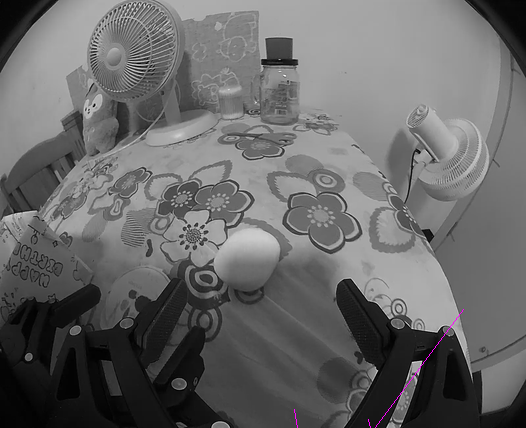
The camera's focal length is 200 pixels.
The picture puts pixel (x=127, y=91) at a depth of 240 millimeters.
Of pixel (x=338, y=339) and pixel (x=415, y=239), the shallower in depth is pixel (x=338, y=339).
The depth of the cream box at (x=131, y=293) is 141 millimeters.
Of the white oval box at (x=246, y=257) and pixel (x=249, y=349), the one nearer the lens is pixel (x=249, y=349).
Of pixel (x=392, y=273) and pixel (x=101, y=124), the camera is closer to pixel (x=392, y=273).
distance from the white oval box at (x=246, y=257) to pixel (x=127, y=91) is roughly 354 millimeters
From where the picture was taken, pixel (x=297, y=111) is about 368 millimeters away.
